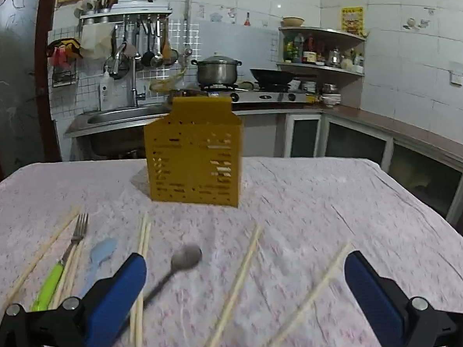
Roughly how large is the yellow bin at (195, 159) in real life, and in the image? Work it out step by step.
Actual size ≈ 18.2 cm
Opposite edges: (190, 203), (195, 96)
Size in pixels = √((195 - 190)² + (203 - 96)²) = 107 px
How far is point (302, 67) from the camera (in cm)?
187.4
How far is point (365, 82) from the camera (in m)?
1.708
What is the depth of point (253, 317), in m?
0.203
